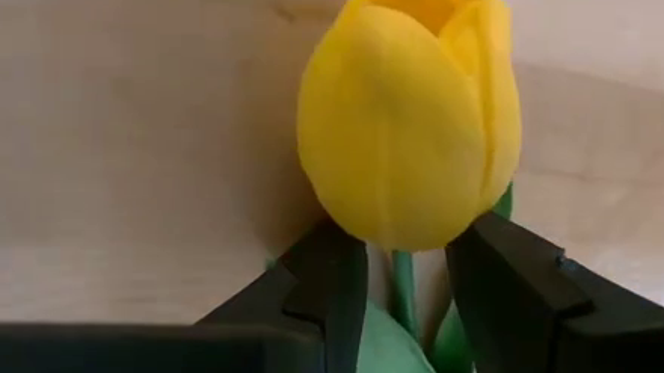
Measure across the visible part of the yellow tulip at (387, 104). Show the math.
Actual size ≈ 3.6 cm
Edges: (299, 104), (518, 104)
Apparent size = 518 - 299 = 219 px
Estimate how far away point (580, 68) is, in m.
0.111
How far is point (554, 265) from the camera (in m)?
0.070
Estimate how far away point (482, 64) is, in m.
0.076
